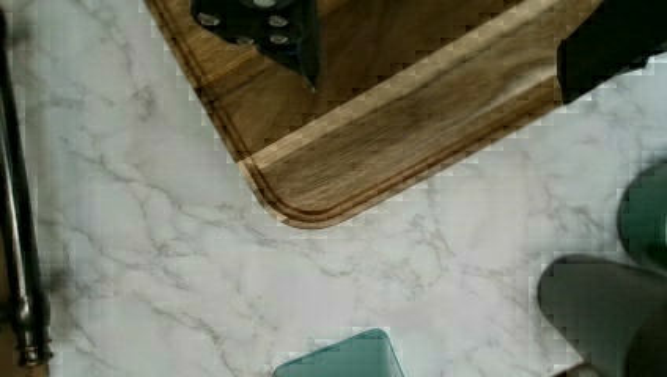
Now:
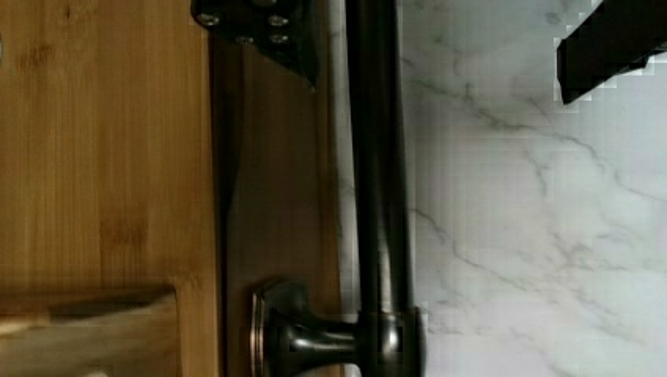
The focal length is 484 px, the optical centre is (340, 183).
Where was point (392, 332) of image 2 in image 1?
[26, 305]
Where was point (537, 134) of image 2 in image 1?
[140, 184]
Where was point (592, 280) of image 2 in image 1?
[170, 262]
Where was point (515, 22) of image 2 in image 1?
[124, 119]
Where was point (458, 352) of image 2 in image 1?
[106, 307]
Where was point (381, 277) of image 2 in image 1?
[18, 279]
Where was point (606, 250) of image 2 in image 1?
[176, 245]
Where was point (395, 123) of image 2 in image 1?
[21, 200]
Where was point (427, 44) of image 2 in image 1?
[76, 129]
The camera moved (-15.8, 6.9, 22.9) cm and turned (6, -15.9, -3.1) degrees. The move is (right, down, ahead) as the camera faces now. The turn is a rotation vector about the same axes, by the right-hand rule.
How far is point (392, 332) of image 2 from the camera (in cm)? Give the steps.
Same point in image 1: (26, 305)
Lens distortion: small
Corrected for the turn = (26, 305) rotated by (-6, 15.9, 3.1) degrees = (179, 329)
Shift in x = 179 - 392 = -213 px
Pixels from centre = 179 - 340 = -161 px
Depth = (focal length * move right - pixels from centre * move ahead) / shift = (484 * (-15.8) - (-161) * 22.9) / (-213) = (-7647.2 - (-3686.9)) / (-213) = -3960.3 / (-213) = 18.6 cm
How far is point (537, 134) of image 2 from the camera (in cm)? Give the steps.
Same point in image 1: (140, 184)
Lens distortion: small
Corrected for the turn = (140, 184) rotated by (-6, 15.9, 3.1) degrees = (283, 227)
Shift in x = 283 - 537 = -254 px
Pixels from centre = 283 - 340 = -57 px
Depth = (focal length * move right - pixels from centre * move ahead) / shift = (484 * (-15.8) - (-57) * 22.9) / (-254) = (-7647.2 - (-1305.3)) / (-254) = -6341.9 / (-254) = 25.0 cm
